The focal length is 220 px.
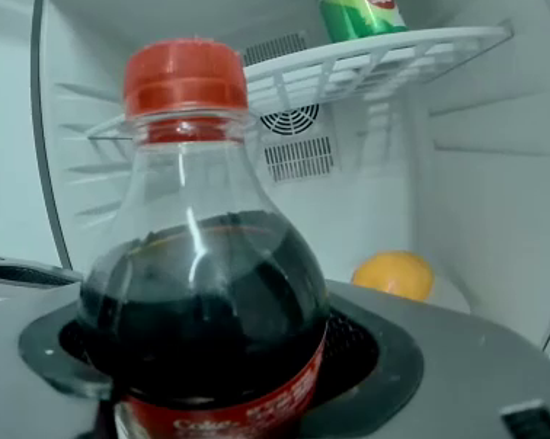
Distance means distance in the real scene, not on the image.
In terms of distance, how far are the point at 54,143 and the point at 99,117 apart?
6.1cm

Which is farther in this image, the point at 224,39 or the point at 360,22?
the point at 224,39

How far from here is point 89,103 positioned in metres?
0.14

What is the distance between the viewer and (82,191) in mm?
143

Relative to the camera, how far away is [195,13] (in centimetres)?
18.0

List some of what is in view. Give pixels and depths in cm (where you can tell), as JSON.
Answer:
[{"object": "red cap", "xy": [185, 79], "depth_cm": 6.4}, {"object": "white wire shelf", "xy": [389, 63]}, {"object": "round orange fruit", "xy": [392, 275], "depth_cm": 21.4}]

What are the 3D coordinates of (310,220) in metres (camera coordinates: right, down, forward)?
(0.050, 0.001, 0.319)

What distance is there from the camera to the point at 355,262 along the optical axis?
0.33 meters

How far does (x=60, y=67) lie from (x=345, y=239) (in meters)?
0.39

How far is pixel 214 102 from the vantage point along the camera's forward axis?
72 millimetres

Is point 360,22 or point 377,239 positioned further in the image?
point 377,239

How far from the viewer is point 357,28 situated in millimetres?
130

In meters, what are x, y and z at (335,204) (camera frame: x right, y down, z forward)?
(0.083, -0.019, 0.309)

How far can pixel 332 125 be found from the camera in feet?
0.90

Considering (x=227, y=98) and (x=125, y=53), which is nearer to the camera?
(x=227, y=98)

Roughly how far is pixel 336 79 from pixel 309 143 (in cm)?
12.8

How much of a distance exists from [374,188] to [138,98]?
296 millimetres

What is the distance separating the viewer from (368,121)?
267mm
